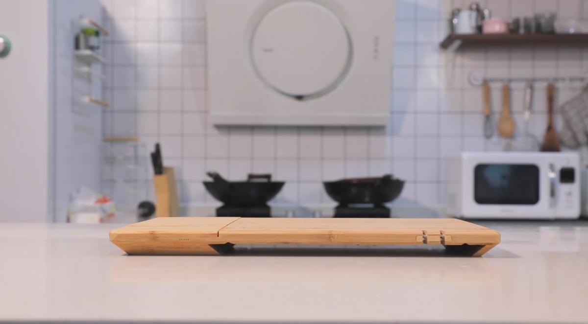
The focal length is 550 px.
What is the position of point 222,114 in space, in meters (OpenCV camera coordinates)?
(-0.32, -0.21, 2.45)

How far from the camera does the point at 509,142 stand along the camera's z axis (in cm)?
261

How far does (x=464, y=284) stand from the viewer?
48cm

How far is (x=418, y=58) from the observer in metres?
2.62

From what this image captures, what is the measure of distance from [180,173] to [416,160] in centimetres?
113

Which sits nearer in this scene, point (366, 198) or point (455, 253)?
point (455, 253)

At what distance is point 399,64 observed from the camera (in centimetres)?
262

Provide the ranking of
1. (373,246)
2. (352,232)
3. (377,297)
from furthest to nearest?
(373,246), (352,232), (377,297)

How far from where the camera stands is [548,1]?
2.61m

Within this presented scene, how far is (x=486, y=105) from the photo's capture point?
259 cm

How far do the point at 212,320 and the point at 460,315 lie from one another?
16 centimetres

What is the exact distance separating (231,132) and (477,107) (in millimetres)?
1183

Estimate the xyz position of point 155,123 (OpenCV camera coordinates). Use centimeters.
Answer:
(-66, -19, 262)

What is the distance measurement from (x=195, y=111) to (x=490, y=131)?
1411 millimetres

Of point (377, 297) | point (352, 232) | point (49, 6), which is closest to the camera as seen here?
point (377, 297)

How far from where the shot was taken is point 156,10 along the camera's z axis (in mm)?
2621

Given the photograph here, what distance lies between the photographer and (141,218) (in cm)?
245

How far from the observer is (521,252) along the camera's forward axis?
2.23 ft

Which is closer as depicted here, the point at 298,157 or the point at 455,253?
the point at 455,253

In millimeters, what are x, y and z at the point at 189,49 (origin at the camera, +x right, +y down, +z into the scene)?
(-497, -539, 2621)

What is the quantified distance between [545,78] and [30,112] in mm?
2243

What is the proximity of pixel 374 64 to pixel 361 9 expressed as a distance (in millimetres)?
243
